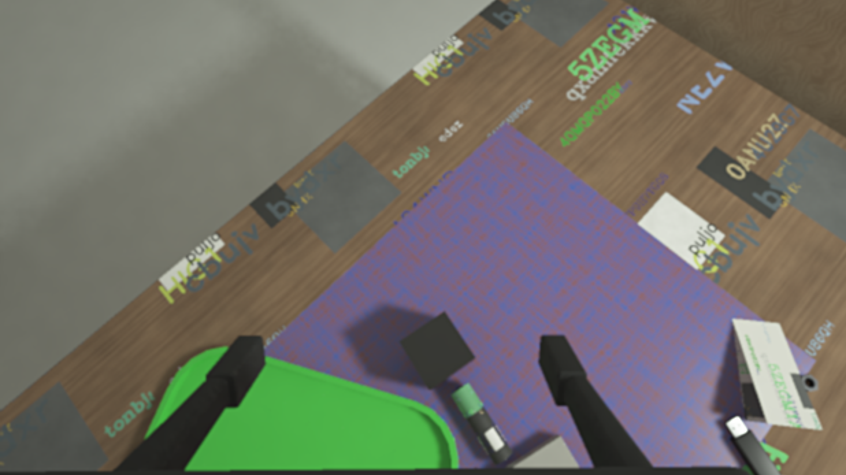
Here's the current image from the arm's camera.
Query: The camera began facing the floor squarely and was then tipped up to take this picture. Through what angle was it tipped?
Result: 19°
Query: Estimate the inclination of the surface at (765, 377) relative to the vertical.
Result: 72°
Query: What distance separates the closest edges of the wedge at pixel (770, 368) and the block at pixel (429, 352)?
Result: 234 millimetres
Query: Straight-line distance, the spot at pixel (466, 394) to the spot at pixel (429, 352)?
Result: 52 millimetres
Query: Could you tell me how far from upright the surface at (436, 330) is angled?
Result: 90°
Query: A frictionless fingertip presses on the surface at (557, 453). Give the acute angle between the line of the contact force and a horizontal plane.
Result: 90°
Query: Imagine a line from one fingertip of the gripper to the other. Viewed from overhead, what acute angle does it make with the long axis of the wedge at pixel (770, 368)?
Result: 84°
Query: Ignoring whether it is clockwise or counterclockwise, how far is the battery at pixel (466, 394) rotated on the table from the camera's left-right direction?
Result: 57°
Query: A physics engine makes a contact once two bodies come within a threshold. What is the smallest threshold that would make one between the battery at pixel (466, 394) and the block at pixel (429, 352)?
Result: 11 millimetres
